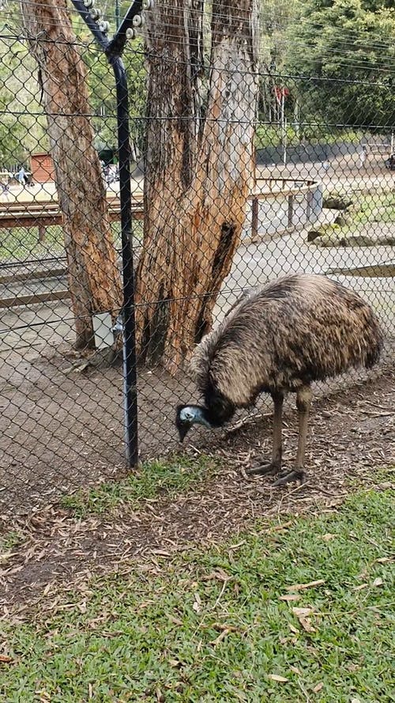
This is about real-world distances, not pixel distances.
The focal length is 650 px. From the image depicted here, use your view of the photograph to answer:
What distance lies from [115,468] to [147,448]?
1.00ft

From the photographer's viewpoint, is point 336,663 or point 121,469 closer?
point 336,663

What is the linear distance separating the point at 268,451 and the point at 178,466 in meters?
0.61

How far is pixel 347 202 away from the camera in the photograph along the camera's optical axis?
16.3m

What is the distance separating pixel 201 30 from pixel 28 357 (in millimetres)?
3067

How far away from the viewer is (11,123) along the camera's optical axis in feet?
57.9

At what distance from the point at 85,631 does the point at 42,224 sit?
5.94 metres

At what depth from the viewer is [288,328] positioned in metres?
3.43

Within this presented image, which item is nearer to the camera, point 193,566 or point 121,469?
point 193,566

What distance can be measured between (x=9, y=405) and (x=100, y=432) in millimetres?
935

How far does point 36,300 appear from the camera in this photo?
732cm

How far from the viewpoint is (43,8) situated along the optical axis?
16.4 feet

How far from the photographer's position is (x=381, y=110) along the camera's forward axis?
50.4 feet

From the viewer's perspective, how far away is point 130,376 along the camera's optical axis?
11.8 feet

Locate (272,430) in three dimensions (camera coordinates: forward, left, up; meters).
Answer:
(4.02, -0.46, -0.49)

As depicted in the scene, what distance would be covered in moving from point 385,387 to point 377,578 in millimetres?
2354

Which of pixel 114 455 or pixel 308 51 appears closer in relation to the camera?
pixel 114 455

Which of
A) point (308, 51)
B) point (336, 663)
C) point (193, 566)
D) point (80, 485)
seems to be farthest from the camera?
point (308, 51)

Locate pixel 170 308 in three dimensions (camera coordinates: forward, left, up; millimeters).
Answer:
(5008, 209, 333)

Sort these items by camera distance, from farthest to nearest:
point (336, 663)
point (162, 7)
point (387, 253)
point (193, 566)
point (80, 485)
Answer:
point (387, 253), point (162, 7), point (80, 485), point (193, 566), point (336, 663)

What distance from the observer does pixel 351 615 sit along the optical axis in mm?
2611

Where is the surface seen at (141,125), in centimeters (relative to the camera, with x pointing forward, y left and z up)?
(524, 45, 181)

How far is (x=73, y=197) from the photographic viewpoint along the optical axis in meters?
5.26
